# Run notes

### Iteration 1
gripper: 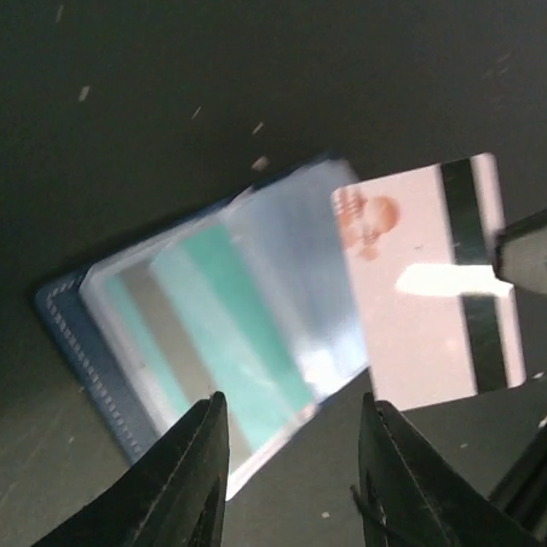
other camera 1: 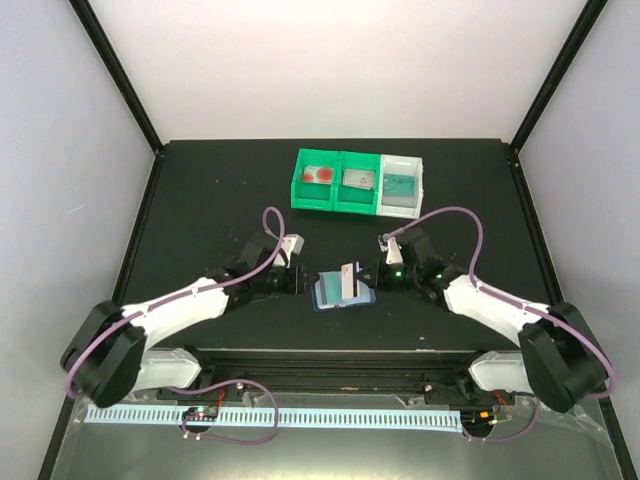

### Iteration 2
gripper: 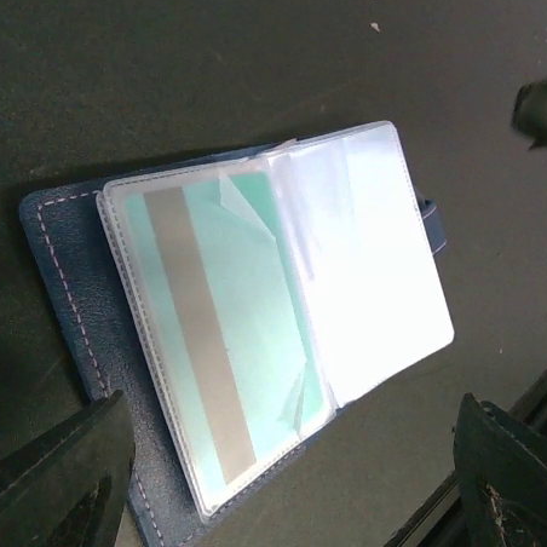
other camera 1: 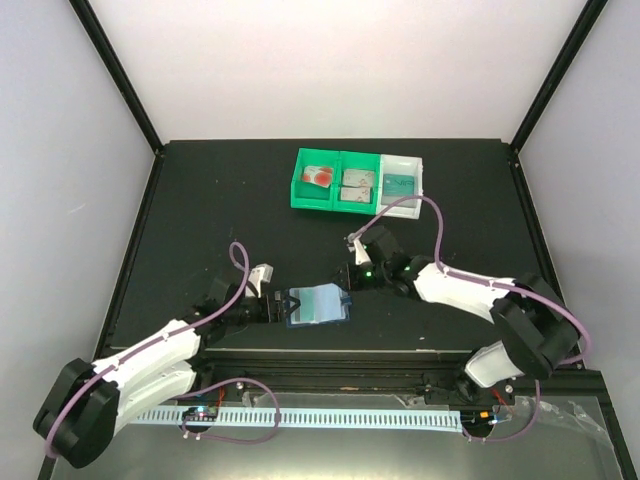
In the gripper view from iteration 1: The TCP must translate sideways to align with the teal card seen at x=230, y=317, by 2.6 cm left.
